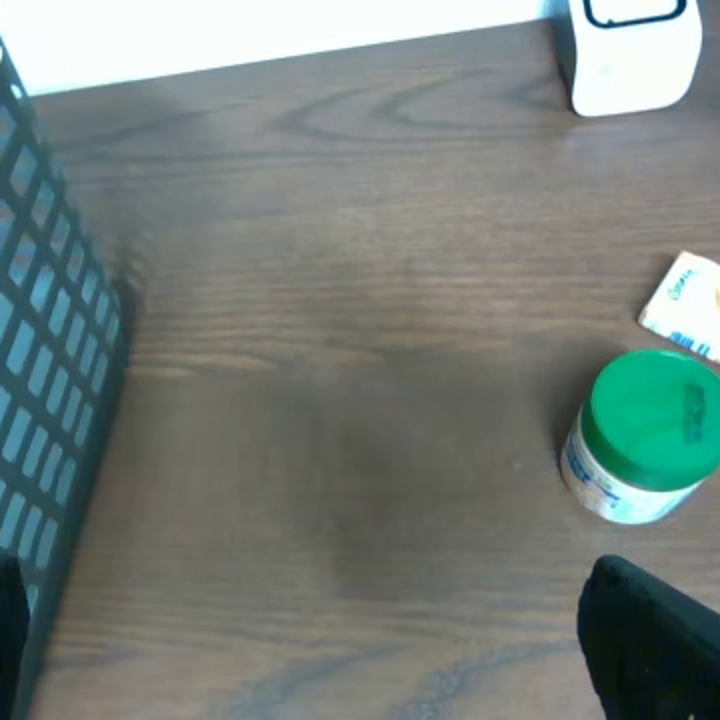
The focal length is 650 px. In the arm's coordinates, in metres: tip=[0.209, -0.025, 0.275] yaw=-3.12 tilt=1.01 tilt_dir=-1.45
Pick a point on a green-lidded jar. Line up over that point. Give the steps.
Green-lidded jar: at (651, 439)
Going straight down, the gripper lands at: (375, 710)
Error right in the picture ≈ 0.135 m
Error up in the picture ≈ 0.105 m
Picture right, in the arm's axes = (cos(yaw), sin(yaw)) = (cos(-3.12), sin(-3.12)) = (-1.000, -0.022)
Picture up, in the arm's axes = (-sin(yaw), cos(yaw)) = (0.022, -1.000)
Move = error right * picture right + error up * picture up = 0.135 * (-1.000, -0.022) + 0.105 * (0.022, -1.000) = (-0.133, -0.108) m
Goal = tip + move = (0.209, -0.025) + (-0.133, -0.108) = (0.076, -0.133) m
Distance to move = sqrt((-0.133)^2 + (-0.108)^2) = 0.171 m
Lined up to begin with (within 0.02 m)? 0.171 >= 0.02, so no
